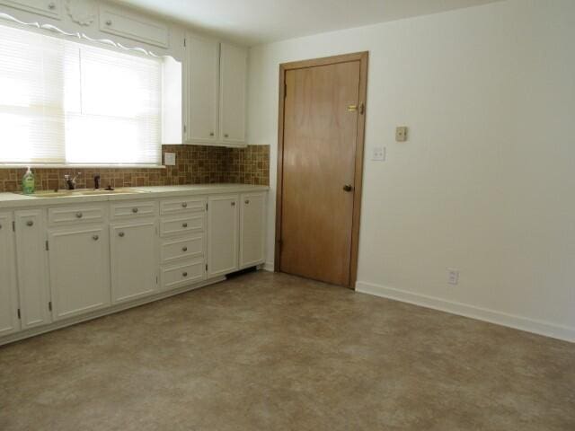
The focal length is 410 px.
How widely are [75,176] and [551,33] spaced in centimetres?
354

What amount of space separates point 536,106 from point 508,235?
0.90 m

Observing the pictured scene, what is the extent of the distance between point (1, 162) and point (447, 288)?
3.39m

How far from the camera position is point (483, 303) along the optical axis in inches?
122

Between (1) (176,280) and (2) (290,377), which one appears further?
(1) (176,280)

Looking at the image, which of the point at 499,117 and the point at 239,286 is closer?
the point at 499,117

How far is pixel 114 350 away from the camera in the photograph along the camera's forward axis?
2.49m

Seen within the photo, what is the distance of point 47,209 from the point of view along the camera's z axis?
2.56 meters

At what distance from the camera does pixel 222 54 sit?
3.90 m

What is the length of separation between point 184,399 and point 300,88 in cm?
288

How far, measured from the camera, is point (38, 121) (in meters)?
3.01

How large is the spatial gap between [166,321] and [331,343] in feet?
3.87

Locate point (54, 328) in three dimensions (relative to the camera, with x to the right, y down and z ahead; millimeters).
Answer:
(-1537, 743, 2729)

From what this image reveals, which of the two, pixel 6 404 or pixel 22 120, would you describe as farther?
pixel 22 120

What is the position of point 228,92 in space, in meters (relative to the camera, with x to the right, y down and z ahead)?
(-0.57, -1.20, 4.02)

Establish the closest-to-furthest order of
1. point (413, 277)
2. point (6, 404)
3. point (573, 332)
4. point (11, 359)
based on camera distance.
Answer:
point (6, 404)
point (11, 359)
point (573, 332)
point (413, 277)

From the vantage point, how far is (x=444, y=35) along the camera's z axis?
3100 millimetres

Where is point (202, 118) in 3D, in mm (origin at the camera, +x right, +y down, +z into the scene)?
(-782, -890, 3812)

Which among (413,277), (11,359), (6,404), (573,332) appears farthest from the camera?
(413,277)

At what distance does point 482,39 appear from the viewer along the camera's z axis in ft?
9.68

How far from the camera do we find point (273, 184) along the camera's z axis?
13.8 ft

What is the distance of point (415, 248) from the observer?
3395 millimetres

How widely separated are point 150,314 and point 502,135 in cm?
285
